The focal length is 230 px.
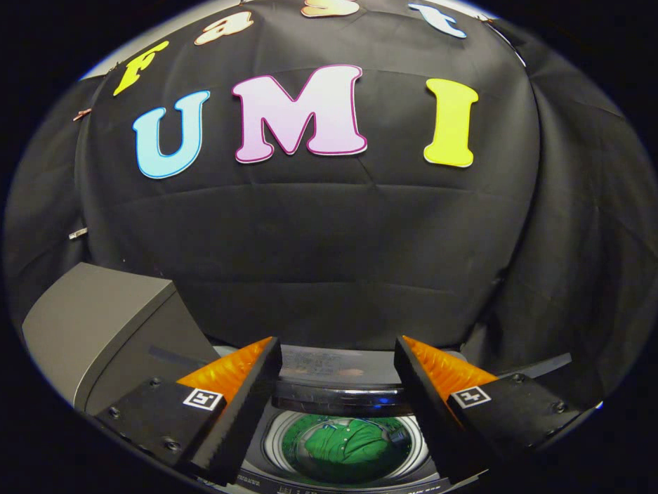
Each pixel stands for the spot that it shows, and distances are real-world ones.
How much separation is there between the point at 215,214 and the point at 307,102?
48.6cm

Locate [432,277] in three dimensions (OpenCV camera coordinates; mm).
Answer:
(378, 128, 779)

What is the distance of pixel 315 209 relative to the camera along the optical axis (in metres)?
0.67

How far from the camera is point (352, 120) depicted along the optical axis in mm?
541

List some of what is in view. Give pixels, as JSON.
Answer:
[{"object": "green garment", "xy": [347, 443]}, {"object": "washing machine", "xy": [333, 397]}]

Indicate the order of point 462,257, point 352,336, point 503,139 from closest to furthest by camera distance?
point 503,139 → point 462,257 → point 352,336

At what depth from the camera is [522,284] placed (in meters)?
0.65

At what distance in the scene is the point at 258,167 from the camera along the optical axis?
0.61m

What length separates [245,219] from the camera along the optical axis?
69.2 cm

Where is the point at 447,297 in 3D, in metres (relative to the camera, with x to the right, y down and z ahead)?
(0.480, 0.233, 0.825)

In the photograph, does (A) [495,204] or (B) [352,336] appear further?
(B) [352,336]

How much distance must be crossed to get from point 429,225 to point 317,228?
35.5 cm

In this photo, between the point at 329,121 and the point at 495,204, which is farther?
the point at 495,204

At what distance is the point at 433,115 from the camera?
0.51 m

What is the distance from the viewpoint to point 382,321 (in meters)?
0.90

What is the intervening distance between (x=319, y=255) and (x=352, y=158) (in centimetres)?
36.1

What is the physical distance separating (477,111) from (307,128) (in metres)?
0.54

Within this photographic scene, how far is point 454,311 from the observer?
0.87 m
